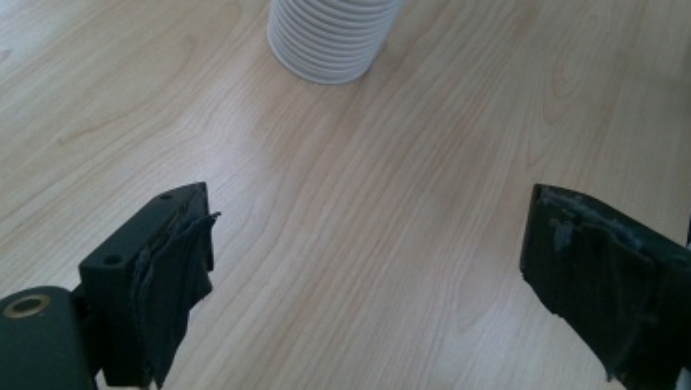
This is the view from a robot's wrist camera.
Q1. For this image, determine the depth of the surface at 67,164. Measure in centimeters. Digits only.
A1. 19.1

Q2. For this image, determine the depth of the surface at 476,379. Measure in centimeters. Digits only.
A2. 20.8

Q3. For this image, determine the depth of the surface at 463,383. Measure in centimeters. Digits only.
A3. 20.6

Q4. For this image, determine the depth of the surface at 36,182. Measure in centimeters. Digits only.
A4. 18.4

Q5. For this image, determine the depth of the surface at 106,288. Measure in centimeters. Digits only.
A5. 6.7

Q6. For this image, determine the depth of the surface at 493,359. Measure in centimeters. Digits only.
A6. 21.6

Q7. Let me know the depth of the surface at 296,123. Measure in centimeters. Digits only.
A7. 23.9

